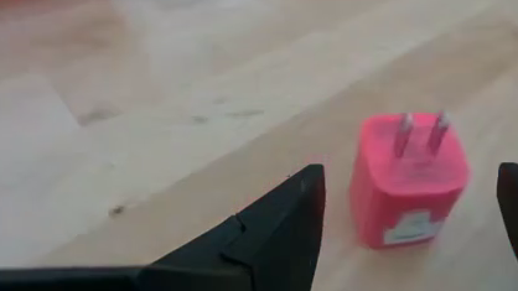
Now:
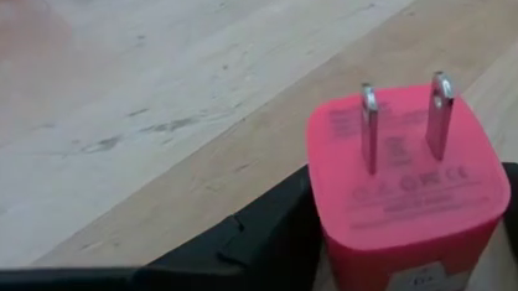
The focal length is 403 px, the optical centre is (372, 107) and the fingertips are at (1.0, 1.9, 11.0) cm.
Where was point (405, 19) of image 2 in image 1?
[407, 61]
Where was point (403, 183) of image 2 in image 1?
[414, 165]
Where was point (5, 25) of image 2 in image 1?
[105, 18]
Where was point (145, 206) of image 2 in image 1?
[228, 166]
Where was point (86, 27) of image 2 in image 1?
[168, 30]
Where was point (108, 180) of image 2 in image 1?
[200, 146]
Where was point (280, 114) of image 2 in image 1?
[320, 116]
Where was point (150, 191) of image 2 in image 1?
[231, 157]
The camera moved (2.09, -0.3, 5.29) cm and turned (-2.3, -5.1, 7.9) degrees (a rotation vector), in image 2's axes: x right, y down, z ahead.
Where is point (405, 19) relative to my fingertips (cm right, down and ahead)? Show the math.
Same point in image 1: (407, 61)
Lens distortion: small
Corrected for the turn = (407, 61) rotated by (2.3, 5.1, -7.9) degrees = (436, 37)
Shift in x = 436 − 405 = 31 px
Pixels from centre = 436 − 372 = 64 px
Depth = (focal length × move right − pixels from centre × move ahead) ÷ shift = (403 × 2.09 − 64 × 5.29) ÷ 31 = (842.27 − 338.56) ÷ 31 = 503.71 ÷ 31 = 16.2 cm
Right of the camera = (x − centre x) × depth ÷ focal length = (405 − 372) × 16.2 ÷ 403 = 1.3 cm
Down from the camera = (y − centre y) × depth ÷ focal length = (19 − 107) × 16.2 ÷ 403 = -3.5 cm
Offset = (right, down, depth) − fingertips = (1.3, -3.5, 16.2) − (1.0, 1.9, 11.0) = (0.3, -5.4, 5.2) cm
Between the fingers? no
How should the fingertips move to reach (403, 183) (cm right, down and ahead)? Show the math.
Same point in image 1: (414, 165)
Lens distortion: small
Corrected for the turn = (414, 165) rotated by (2.3, 5.1, -7.9) degrees = (457, 140)
Shift in x = 457 − 403 = 54 px
Pixels from centre = 457 − 372 = 85 px
Depth = (focal length × move right − pixels from centre × move ahead) ÷ shift = (403 × 2.09 − 85 × 5.29) ÷ 54 = (842.27 − 449.65) ÷ 54 = 392.62 ÷ 54 = 7.3 cm
Right of the camera = (x − centre x) × depth ÷ focal length = (403 − 372) × 7.3 ÷ 403 = 0.6 cm
Down from the camera = (y − centre y) × depth ÷ focal length = (183 − 107) × 7.3 ÷ 403 = 1.4 cm
Offset = (right, down, depth) − fingertips = (0.6, 1.4, 7.3) − (1.0, 1.9, 11.0) = (-0.4, -0.5, -3.7) cm
Between the fingers? maybe
